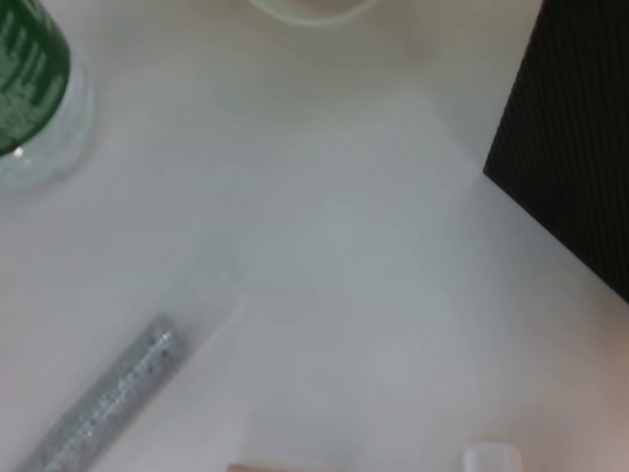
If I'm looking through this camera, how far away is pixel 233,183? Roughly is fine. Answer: about 225 millimeters
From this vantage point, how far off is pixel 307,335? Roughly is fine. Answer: about 207 millimeters
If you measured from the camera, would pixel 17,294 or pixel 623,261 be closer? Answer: pixel 623,261
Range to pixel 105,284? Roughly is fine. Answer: about 218 millimeters
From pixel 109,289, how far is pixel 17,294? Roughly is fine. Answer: about 30 millimeters
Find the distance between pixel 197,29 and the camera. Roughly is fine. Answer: about 245 millimeters
